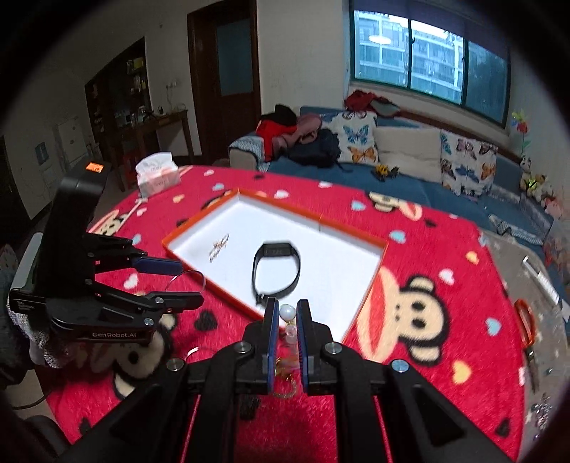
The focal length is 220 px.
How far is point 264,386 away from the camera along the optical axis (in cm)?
6.5

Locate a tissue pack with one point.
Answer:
(156, 175)

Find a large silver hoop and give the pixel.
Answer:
(187, 280)

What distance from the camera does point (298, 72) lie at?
1.56 meters

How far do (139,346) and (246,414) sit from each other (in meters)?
0.16

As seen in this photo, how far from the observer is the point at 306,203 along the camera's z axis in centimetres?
44.1

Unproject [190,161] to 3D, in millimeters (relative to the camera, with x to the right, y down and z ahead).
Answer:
(-1250, -1110, 2530)

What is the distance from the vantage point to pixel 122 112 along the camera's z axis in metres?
2.34

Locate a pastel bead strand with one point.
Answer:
[288,313]

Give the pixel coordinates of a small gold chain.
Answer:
(218, 245)

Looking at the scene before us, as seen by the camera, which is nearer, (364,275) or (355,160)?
(364,275)

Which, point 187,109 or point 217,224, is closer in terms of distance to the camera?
point 217,224

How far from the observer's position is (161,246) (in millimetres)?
354

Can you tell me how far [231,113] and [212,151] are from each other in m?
0.58

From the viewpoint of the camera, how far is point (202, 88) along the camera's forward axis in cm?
193.3

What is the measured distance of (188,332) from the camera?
236mm

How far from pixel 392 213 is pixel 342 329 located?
0.28 m

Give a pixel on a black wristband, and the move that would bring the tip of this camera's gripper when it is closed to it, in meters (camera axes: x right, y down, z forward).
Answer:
(276, 268), offset (-0.015, -0.004, 0.182)

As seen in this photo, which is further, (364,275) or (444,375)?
(364,275)

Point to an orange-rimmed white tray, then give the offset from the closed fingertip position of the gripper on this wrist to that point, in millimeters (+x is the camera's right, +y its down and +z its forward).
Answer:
(200,222), offset (-156, -79, 245)

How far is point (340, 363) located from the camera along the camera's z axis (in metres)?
0.07

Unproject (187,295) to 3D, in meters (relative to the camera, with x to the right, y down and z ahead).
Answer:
(-0.088, 0.044, 0.179)

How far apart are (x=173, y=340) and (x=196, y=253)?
0.504 feet
